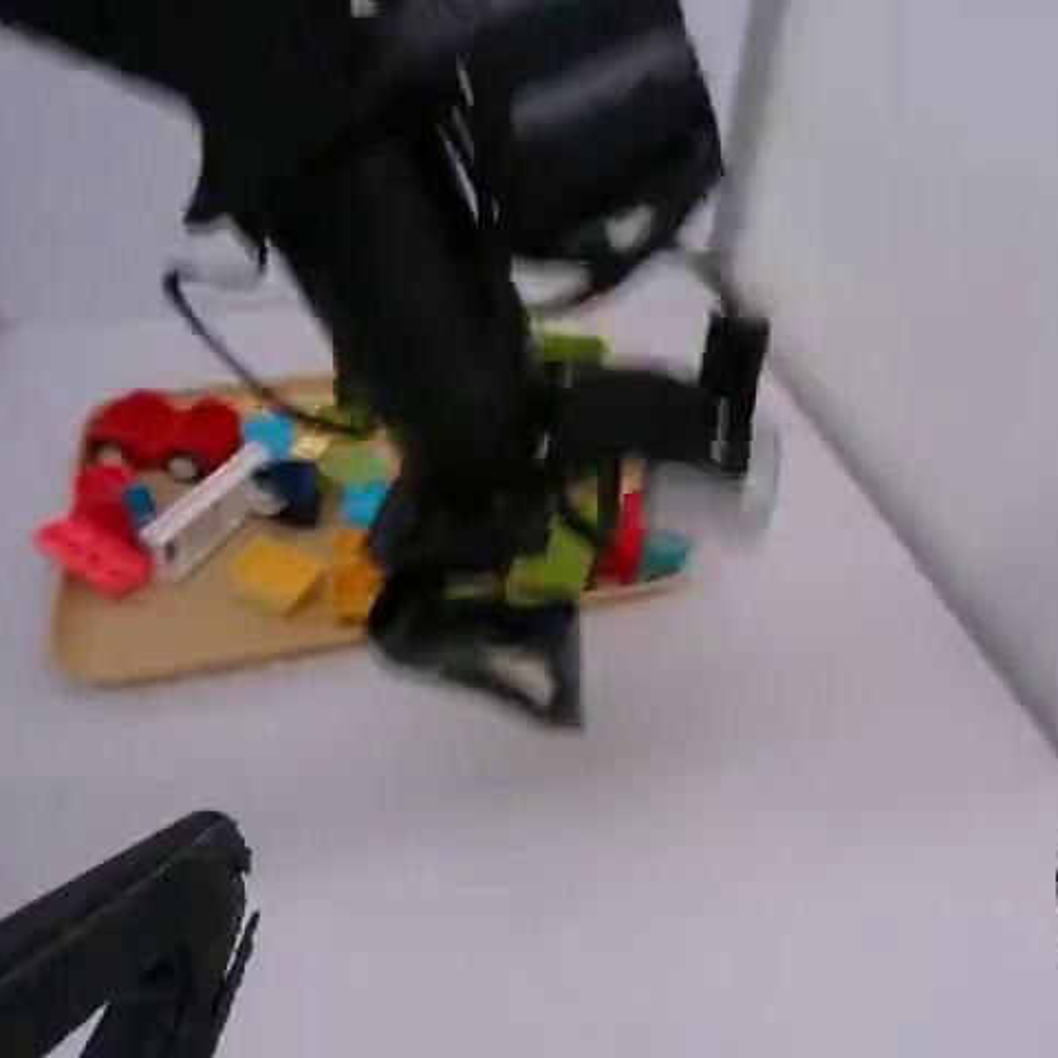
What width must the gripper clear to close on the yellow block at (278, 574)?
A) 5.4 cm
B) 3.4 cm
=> A
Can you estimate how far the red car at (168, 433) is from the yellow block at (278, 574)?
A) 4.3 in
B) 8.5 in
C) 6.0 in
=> C
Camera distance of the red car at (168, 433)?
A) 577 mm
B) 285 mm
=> A
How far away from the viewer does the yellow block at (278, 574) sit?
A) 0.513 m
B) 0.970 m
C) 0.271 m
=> A
